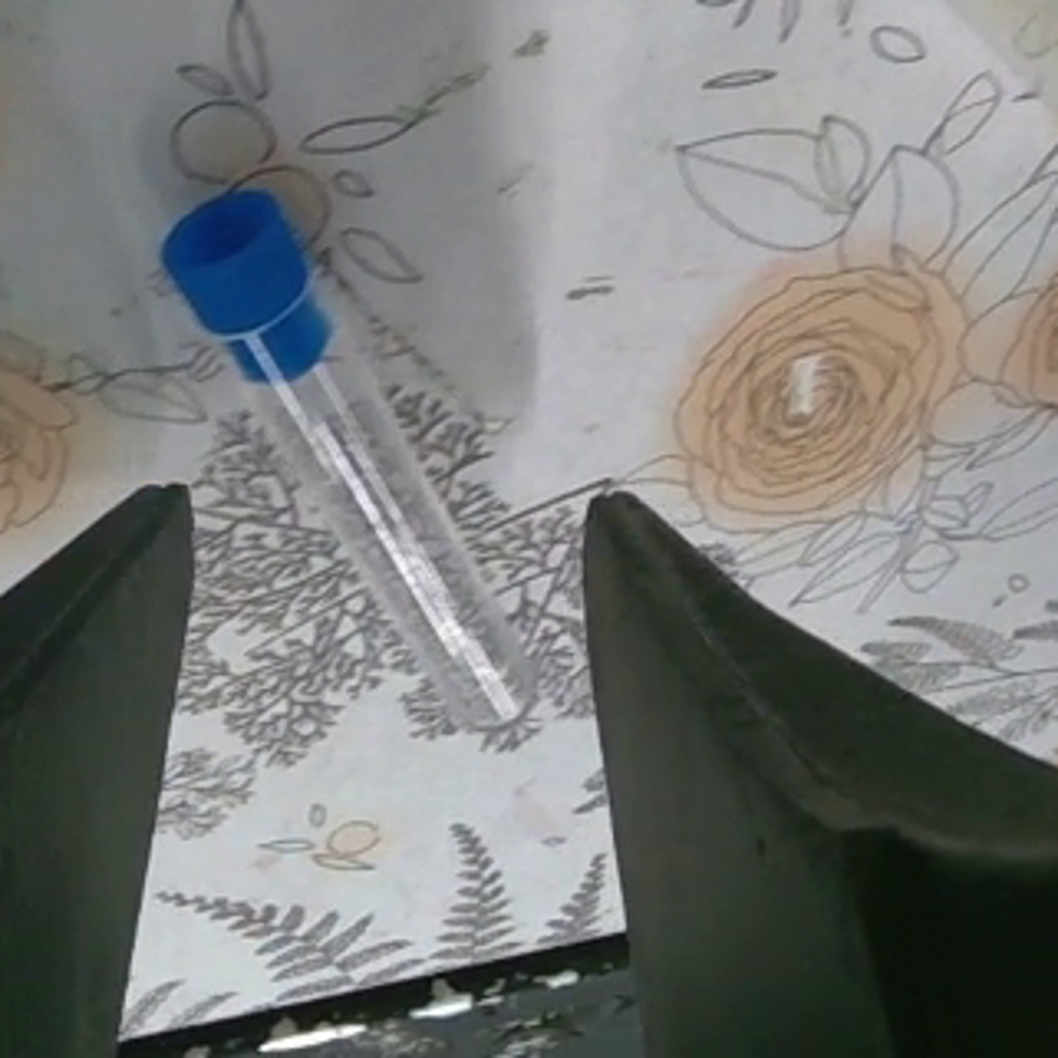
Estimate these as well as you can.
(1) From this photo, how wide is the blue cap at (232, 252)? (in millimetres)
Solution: 11 mm
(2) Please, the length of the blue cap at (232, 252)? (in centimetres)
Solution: 1.9 cm
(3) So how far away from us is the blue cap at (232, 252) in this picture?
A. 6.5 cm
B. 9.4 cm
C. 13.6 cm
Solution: C.
